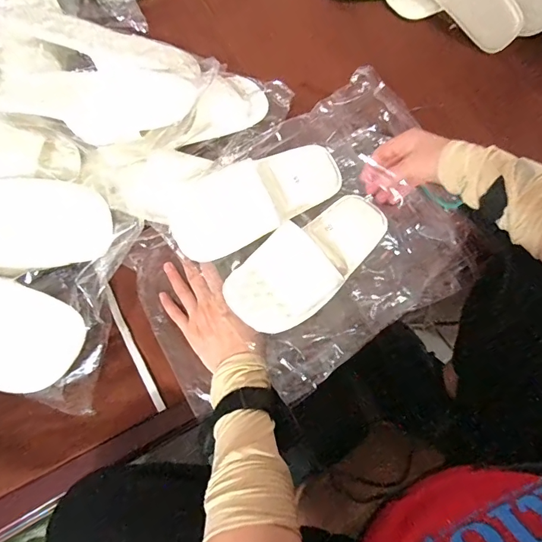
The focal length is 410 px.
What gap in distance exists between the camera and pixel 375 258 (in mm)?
492

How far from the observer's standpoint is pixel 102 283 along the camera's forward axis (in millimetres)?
432

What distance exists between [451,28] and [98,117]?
55.8cm

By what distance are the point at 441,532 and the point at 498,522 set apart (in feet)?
0.117

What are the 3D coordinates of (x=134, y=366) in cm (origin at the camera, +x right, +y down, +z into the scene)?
(-15.6, 10.9, 47.8)

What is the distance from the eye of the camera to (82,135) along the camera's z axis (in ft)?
1.741

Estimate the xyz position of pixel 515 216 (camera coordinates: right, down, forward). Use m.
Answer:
(0.237, -0.053, 0.393)

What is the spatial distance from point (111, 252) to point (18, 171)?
174 millimetres

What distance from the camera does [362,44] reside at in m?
0.641

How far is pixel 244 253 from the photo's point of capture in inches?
20.21

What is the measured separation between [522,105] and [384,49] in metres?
0.220

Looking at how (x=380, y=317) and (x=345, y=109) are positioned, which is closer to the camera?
(x=380, y=317)

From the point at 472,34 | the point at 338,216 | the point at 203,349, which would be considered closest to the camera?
the point at 203,349

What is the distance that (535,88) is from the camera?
1.921 feet

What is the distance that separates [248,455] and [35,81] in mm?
520

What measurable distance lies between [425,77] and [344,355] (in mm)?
433

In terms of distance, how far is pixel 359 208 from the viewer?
1.745 feet

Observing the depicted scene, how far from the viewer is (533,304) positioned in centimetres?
49.8

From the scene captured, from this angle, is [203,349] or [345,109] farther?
[345,109]

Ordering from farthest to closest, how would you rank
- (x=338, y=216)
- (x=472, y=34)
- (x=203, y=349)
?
(x=472, y=34) > (x=338, y=216) > (x=203, y=349)

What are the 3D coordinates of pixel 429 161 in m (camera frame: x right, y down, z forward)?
(0.177, -0.121, 0.450)

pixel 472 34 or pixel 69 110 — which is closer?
pixel 69 110

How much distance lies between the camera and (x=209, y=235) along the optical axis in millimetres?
494
